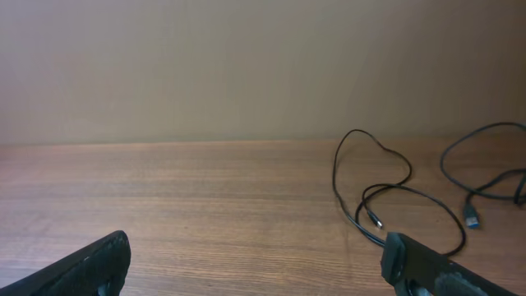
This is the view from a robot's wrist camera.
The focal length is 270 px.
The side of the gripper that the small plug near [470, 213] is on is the right.
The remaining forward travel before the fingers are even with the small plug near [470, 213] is 0.218 m.
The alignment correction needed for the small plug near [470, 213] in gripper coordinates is 0.283 m to the right and 0.158 m down.
